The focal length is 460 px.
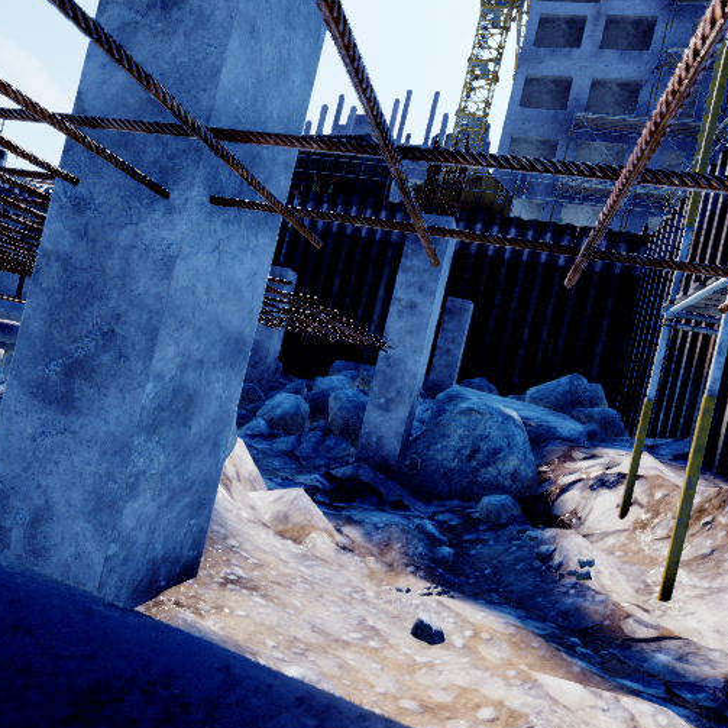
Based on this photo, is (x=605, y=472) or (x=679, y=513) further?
(x=605, y=472)

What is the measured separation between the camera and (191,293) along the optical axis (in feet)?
5.66

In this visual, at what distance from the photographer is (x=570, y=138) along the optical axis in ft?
94.3

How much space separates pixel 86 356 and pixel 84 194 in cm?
60

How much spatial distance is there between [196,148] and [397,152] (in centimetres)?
98

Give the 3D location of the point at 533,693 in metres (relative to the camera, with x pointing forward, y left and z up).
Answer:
(1.77, -0.67, -1.31)

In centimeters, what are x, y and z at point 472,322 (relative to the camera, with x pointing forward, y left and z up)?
(1360, -322, 121)

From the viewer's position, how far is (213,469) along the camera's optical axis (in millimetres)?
2095

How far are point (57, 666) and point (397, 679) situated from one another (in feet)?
6.20

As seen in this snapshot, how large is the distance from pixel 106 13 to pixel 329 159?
1503cm

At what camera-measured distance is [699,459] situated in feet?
11.4

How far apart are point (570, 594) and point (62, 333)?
12.4 feet

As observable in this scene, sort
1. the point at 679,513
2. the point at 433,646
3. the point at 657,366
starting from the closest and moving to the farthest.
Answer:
the point at 433,646, the point at 679,513, the point at 657,366

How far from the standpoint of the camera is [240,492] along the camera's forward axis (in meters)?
4.24

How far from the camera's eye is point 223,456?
2.15 metres

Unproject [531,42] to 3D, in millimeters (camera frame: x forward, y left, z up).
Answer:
(30039, -10805, 20501)

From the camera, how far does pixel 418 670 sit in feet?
6.81

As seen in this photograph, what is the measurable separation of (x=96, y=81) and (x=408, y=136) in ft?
250

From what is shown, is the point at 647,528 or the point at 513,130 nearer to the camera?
the point at 647,528

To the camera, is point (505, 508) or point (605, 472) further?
point (605, 472)

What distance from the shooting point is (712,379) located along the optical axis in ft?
11.5

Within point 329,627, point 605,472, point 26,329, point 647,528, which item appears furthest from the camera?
point 605,472

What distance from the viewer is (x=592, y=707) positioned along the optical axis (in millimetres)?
1764
